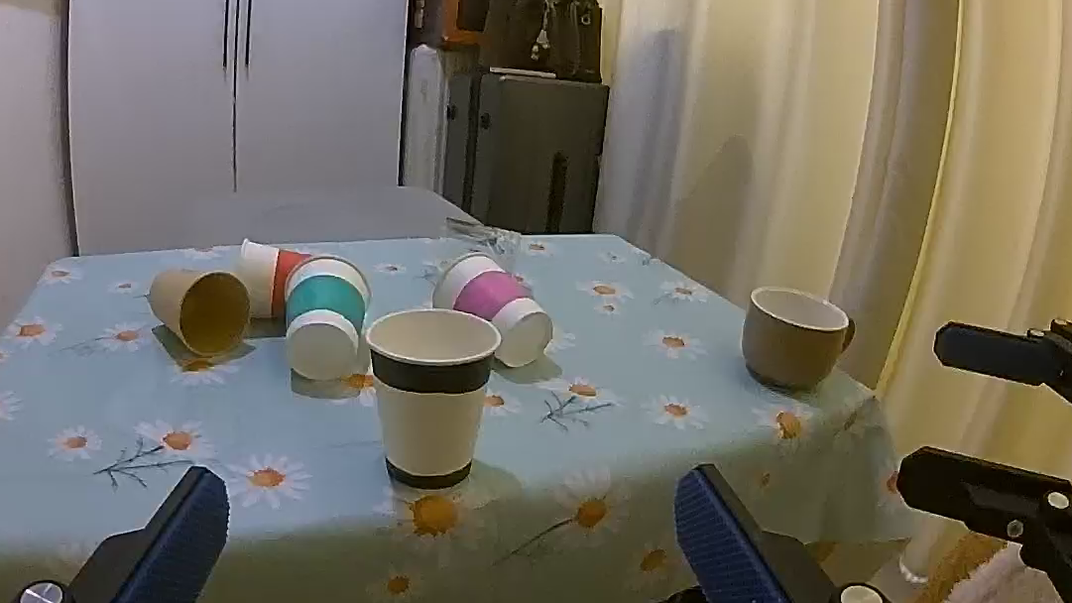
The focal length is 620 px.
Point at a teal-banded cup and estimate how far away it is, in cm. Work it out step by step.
Position in the image: (328, 292)
Edge pixels: (286, 318), (363, 318)
Size in pixels = 363 - 286 = 77 px
Actual size ≈ 6.0 cm
Distance = focal length × actual size / size in pixels = 620 × 6.0 / 77 = 48.3 cm
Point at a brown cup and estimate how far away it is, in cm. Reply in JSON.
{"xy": [796, 336], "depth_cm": 46.1}
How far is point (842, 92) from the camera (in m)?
0.878
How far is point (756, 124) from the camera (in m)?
1.116
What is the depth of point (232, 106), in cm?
158.9
